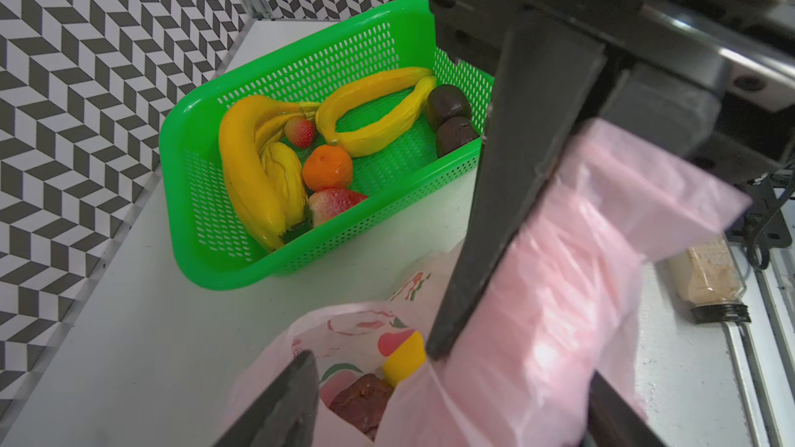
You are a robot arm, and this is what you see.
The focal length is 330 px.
Find: distance between gripper tips and the dark brown fruit at (x=446, y=105).
A. 0.227 metres B. 0.350 metres C. 0.148 metres D. 0.540 metres
B
What distance separates the orange from the camera?
A. 0.401 metres B. 0.231 metres
A
By how much, and which way, is the orange off to the side of the gripper?
A. right: 0.121 metres B. left: 0.121 metres
B
